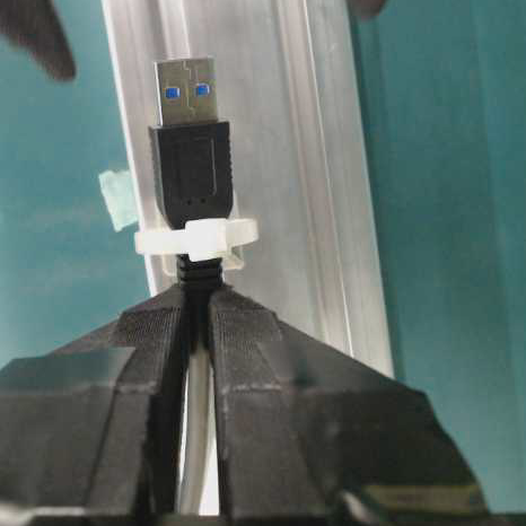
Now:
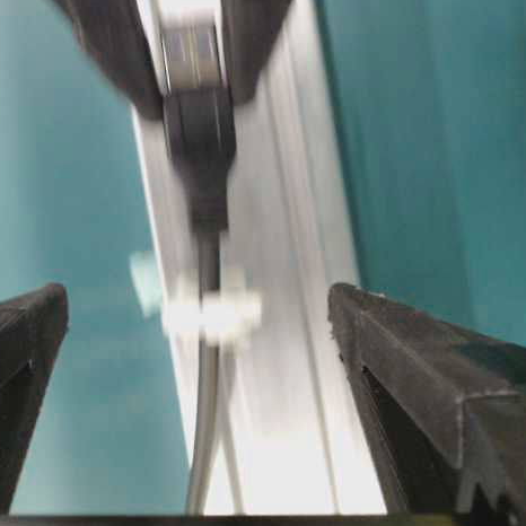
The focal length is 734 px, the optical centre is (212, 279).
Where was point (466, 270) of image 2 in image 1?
[494, 189]
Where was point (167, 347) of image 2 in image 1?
[142, 272]
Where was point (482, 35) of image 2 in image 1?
out of view
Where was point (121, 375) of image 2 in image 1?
[87, 304]
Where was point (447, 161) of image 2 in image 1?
[479, 58]
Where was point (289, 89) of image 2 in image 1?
out of view
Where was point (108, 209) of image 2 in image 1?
[72, 105]
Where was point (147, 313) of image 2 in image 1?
[118, 232]
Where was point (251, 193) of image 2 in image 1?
[246, 89]
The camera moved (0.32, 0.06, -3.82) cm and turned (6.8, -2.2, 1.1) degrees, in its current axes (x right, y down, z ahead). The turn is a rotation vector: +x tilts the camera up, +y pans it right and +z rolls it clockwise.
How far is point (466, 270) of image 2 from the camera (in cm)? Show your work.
Match in image 1: (494, 189)
Lens distortion: small
Corrected for the turn = (494, 189) rotated by (-6.8, 2.2, -1.1) degrees = (523, 270)
Disparity in x = 523 - 466 = 57 px
Pixels from centre = 523 - 212 = 311 px
Depth = (focal length * move right - pixels from centre * move ahead) / disparity = (734 * 0.32 - 311 * (-3.82)) / 57 = (234.88 - (-1188.02)) / 57 = 1422.9 / 57 = 25.0 cm
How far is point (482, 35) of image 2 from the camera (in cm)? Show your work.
Match in image 1: out of view, so can't triangulate
Estimated depth ~ 25.2 cm
